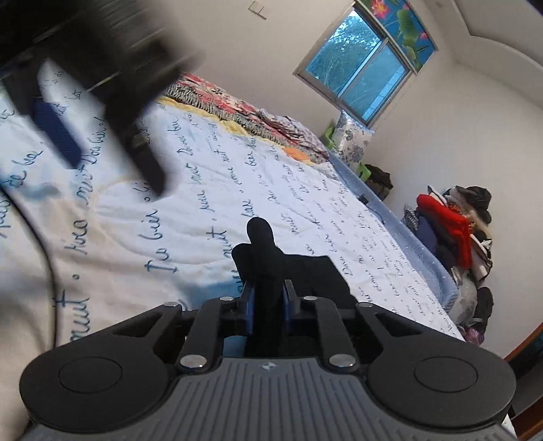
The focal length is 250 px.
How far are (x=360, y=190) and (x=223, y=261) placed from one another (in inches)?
47.76

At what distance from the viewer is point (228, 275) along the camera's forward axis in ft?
0.702

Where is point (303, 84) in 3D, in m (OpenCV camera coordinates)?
(0.308, -1.285, 1.991)

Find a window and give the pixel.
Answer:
(360, 68)

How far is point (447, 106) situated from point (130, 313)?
3.391 metres

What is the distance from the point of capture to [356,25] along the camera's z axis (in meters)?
1.731

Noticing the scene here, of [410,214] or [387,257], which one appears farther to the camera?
[410,214]

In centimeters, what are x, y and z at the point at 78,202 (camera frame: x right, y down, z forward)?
(-14.9, -2.1, 15.7)

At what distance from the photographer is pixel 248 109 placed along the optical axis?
1.176 meters

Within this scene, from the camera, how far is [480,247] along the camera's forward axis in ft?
4.839

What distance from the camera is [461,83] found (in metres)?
2.061

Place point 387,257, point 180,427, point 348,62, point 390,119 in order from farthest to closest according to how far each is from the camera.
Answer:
point 390,119 → point 348,62 → point 387,257 → point 180,427

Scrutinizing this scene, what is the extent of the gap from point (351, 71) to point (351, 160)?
93.5cm

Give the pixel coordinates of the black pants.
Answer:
(261, 251)

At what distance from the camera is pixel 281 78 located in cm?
189.3

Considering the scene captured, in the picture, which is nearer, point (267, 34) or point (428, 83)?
point (267, 34)

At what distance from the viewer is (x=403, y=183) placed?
259.6 centimetres

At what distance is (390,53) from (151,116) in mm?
2782

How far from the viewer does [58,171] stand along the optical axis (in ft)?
0.512
